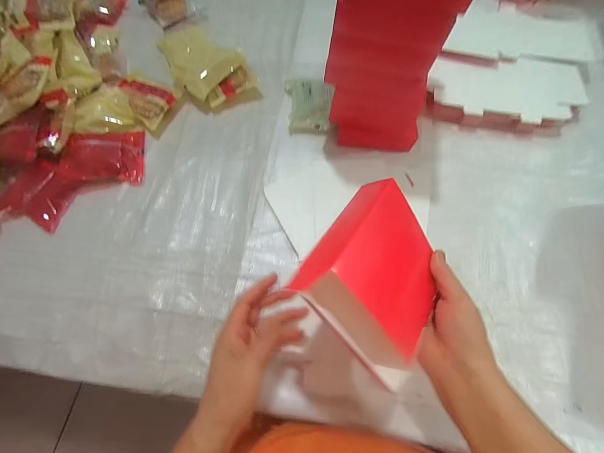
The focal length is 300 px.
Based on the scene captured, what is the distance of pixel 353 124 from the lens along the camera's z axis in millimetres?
457

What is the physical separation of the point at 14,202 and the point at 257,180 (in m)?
0.382

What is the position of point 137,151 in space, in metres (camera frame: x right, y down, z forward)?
(-0.287, -0.131, 0.504)

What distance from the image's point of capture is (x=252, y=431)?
0.421 metres

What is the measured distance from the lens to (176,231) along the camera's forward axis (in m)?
0.464

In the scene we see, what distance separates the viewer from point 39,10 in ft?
1.552

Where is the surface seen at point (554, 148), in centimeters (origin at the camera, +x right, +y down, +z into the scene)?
(44.7, -14.0, 55.6)

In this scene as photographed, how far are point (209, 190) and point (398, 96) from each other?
32.3 centimetres

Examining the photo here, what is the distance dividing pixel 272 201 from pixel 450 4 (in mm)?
332

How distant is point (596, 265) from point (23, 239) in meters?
0.879

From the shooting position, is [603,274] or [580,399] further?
[603,274]

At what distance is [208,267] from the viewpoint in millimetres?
450

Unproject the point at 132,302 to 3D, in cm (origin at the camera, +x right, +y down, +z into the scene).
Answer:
(-24.8, 11.0, 43.0)

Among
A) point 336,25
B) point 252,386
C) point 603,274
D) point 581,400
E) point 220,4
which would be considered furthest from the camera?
point 220,4

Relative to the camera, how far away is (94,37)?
1.868ft

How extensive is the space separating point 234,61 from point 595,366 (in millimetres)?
726

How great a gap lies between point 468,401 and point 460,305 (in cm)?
8.1

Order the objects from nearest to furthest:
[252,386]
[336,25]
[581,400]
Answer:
[252,386]
[336,25]
[581,400]

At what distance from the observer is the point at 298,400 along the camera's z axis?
386 mm

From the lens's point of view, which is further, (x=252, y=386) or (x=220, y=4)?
(x=220, y=4)

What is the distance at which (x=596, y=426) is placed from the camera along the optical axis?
398mm

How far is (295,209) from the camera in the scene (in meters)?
0.489

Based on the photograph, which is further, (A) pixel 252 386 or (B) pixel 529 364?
(B) pixel 529 364
